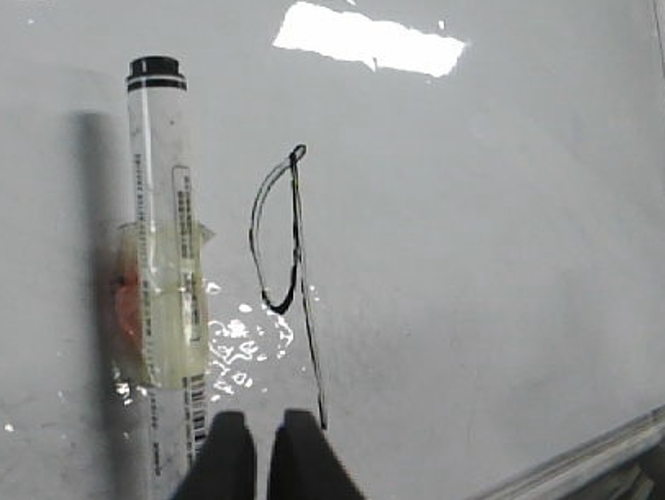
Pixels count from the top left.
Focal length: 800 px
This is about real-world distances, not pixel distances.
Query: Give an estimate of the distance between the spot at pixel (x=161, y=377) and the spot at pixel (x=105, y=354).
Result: 2.1 centimetres.
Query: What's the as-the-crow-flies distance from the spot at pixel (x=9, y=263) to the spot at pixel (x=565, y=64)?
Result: 37.3 centimetres.
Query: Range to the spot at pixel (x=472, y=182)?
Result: 38.2 centimetres.
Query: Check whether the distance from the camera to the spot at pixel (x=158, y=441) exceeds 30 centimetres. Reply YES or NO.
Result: NO.
